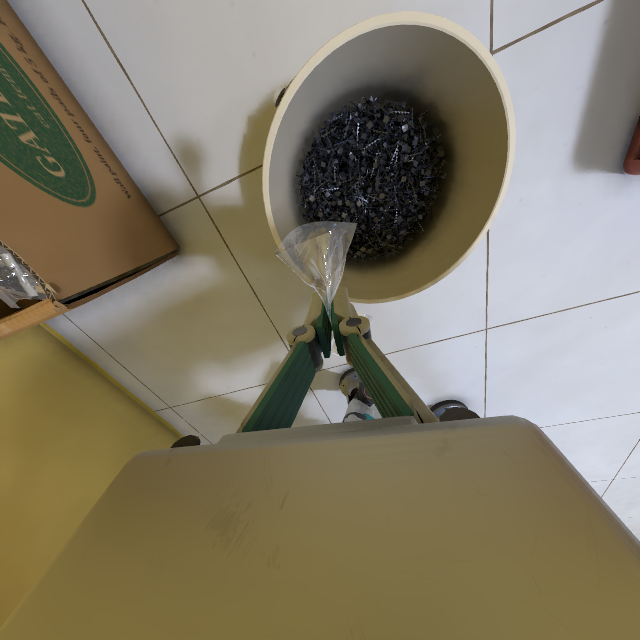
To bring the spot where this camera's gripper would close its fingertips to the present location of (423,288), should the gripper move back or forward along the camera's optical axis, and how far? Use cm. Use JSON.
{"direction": "forward", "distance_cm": 6.7}

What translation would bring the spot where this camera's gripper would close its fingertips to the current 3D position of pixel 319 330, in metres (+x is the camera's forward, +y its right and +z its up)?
(-0.040, -0.009, -0.014)

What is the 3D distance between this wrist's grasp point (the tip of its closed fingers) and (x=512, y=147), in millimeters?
186

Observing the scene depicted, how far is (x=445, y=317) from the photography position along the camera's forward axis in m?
0.442

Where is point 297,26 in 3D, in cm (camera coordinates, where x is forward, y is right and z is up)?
(24.7, -2.5, 32.0)

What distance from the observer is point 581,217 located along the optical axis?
339mm

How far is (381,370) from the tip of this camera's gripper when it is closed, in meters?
0.088

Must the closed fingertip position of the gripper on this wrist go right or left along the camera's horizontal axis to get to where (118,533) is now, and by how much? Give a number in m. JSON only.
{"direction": "left", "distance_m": 0.047}

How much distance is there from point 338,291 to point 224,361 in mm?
445

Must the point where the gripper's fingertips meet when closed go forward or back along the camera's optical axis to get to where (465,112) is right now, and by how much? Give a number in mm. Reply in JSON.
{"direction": "forward", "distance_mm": 23}

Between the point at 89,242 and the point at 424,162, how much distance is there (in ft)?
1.247

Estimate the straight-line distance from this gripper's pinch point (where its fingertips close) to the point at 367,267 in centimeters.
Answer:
16.6

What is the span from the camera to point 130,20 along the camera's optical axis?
0.249 metres

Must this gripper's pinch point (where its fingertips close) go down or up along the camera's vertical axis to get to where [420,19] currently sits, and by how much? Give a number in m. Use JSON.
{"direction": "up", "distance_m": 0.179}

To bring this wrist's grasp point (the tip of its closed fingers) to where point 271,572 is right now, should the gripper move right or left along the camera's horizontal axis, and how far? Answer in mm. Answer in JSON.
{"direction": "left", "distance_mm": 16}

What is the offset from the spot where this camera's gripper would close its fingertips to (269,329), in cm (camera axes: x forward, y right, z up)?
(30.0, -11.4, -2.7)

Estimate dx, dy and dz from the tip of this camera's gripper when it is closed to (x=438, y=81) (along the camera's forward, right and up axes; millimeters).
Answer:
(17, 90, 191)

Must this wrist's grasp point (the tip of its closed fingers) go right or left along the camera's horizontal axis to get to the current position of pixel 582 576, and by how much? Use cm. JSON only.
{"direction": "right", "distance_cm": 2.3}

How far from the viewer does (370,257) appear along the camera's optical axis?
314mm

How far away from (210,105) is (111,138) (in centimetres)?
14.8
